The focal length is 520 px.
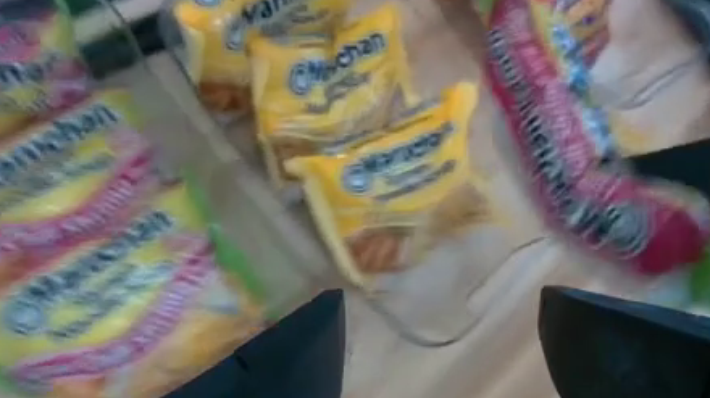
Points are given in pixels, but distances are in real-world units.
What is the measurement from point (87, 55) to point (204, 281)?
0.550ft

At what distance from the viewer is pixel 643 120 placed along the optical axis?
53.7cm

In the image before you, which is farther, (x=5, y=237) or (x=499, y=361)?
(x=499, y=361)

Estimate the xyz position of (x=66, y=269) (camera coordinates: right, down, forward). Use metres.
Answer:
(-0.149, 0.037, 0.281)

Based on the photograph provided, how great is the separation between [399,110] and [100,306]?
23.4cm

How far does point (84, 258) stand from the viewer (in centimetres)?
28.3

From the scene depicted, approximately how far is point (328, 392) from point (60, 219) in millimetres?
255

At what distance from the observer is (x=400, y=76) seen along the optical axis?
397mm

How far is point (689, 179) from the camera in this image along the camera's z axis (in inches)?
7.86

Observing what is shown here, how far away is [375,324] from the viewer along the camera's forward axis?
38.9cm

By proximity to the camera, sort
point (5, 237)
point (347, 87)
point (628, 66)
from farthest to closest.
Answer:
point (628, 66) > point (347, 87) > point (5, 237)

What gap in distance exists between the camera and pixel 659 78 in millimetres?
561

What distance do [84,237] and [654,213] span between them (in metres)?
0.279

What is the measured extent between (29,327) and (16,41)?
0.465 ft

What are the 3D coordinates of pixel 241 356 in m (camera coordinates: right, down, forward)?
(-0.016, 0.023, 0.076)

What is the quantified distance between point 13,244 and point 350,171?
189 mm

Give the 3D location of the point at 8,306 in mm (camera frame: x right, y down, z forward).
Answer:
(-172, 54, 269)

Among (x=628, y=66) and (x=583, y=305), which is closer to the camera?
(x=583, y=305)

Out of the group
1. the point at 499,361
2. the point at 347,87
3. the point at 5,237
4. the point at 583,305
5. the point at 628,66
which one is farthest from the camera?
the point at 628,66

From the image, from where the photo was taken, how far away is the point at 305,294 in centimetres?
37.9

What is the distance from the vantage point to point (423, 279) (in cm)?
41.1

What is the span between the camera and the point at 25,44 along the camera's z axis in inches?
10.53
